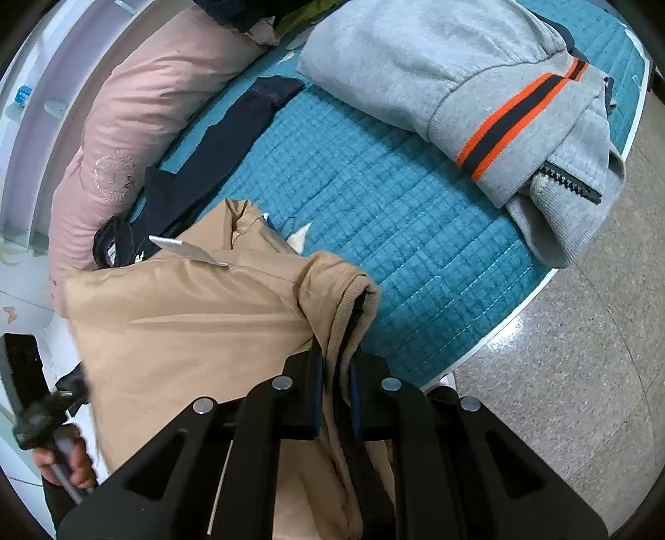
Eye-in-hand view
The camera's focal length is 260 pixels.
Give me the depth of the surface at (352, 238).
A. 10.3 inches
B. 6.9 inches
C. 4.6 inches
D. 3.1 inches
B. 6.9 inches
Compute the depth of the surface at (275, 160) in camera coordinates.
A. 14.8 inches
B. 23.2 inches
C. 36.5 inches
D. 9.4 inches
D. 9.4 inches
Which one is more in the foreground, the surface at (353, 160) or the surface at (279, 315)?
A. the surface at (279, 315)
B. the surface at (353, 160)
A. the surface at (279, 315)
Determine whether the surface at (469, 104) is positioned at a distance of less than 9.4 inches from the camera.
A. Yes
B. No
A. Yes
